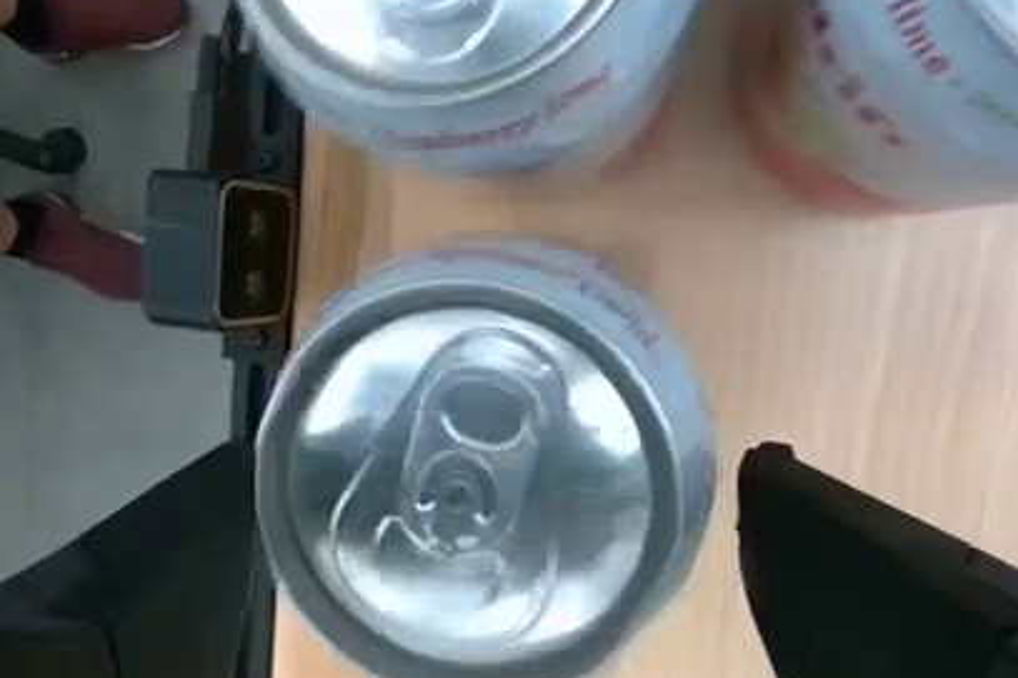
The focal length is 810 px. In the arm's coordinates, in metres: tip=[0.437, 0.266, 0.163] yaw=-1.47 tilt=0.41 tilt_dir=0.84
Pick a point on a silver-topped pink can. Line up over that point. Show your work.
Silver-topped pink can: at (483, 491)
Spot straight below the gripper: (505, 481)
Error right in the picture ≈ 0.000 m
Error up in the picture ≈ 0.002 m
Picture right, in the arm's axes = (cos(yaw), sin(yaw)) = (cos(-1.47), sin(-1.47)) = (0.101, -0.995)
Picture up, in the arm's axes = (-sin(yaw), cos(yaw)) = (0.995, 0.101)
Move = error right · picture right + error up · picture up = 0.000 · (0.101, -0.995) + 0.002 · (0.995, 0.101) = (0.002, 0.000) m
Goal = tip + move = (0.437, 0.266) + (0.002, 0.000) = (0.439, 0.266) m
Distance to move = √(0.002² + 0.000²) = 0.002 m
Lined up to begin with (within 0.02 m)? 0.002 < 0.02, so yes
